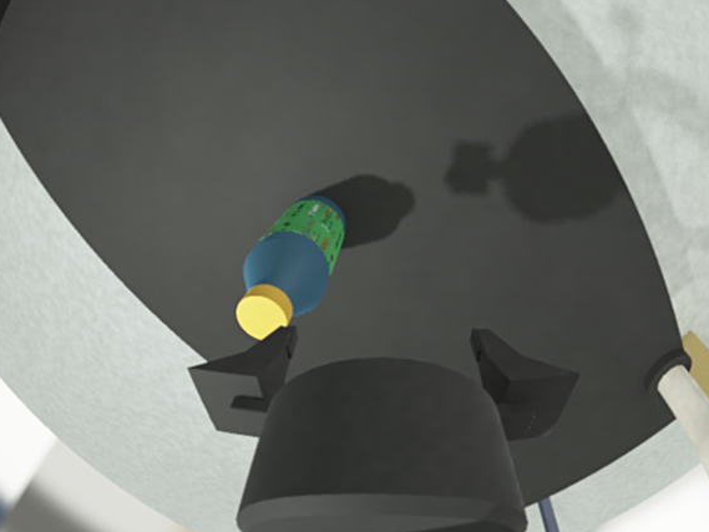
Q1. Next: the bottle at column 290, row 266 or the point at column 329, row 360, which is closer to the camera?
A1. The bottle at column 290, row 266 is closer to the camera.

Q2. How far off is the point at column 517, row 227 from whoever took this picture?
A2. Its depth is about 0.306 m.

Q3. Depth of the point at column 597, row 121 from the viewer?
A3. About 0.938 m.

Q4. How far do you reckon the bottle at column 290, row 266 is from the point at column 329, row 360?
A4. Straight line: 0.220 m.

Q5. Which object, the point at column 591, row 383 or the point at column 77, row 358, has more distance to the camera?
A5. The point at column 77, row 358.

